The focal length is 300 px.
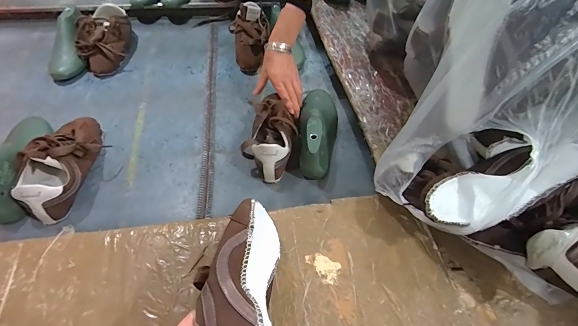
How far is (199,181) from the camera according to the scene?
59.9cm

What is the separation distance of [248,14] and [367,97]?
1.299 ft

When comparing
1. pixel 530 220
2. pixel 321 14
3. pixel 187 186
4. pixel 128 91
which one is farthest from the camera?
pixel 321 14

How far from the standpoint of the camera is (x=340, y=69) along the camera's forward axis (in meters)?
0.77

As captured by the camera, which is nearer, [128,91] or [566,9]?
[566,9]

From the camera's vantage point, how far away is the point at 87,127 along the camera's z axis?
2.063ft

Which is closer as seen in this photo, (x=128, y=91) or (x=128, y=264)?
(x=128, y=264)

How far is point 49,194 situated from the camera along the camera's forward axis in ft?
1.65

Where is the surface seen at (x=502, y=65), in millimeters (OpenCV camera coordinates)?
(282, -129, 399)

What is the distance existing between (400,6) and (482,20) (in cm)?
36.4

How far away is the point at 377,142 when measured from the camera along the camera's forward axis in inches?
24.43

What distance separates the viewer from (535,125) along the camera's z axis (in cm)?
37.3

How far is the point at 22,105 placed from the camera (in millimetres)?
724

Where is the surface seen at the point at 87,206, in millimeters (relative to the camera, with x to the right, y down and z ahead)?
(-374, 80, 561)

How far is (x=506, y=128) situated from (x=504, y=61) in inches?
3.46

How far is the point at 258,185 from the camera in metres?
0.60

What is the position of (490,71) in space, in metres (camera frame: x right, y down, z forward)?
(0.272, -0.123, 0.409)

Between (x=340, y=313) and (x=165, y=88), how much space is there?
659 mm

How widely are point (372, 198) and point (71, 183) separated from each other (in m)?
0.53

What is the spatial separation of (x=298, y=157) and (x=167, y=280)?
1.047 ft

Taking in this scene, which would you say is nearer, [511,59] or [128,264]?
[511,59]

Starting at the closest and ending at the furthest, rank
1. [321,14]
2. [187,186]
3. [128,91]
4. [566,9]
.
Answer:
[566,9]
[187,186]
[128,91]
[321,14]

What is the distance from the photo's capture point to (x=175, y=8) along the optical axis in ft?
3.09
